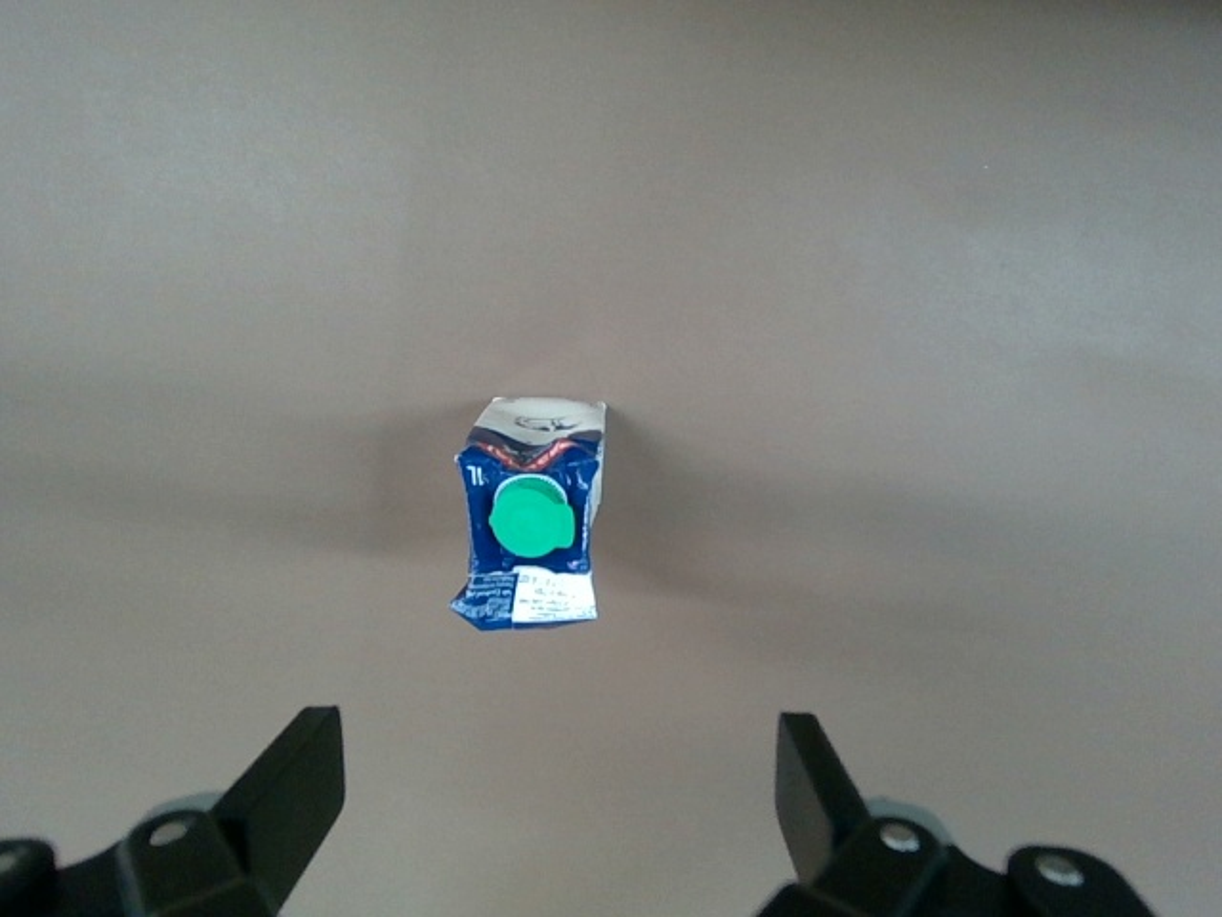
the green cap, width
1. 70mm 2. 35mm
2.
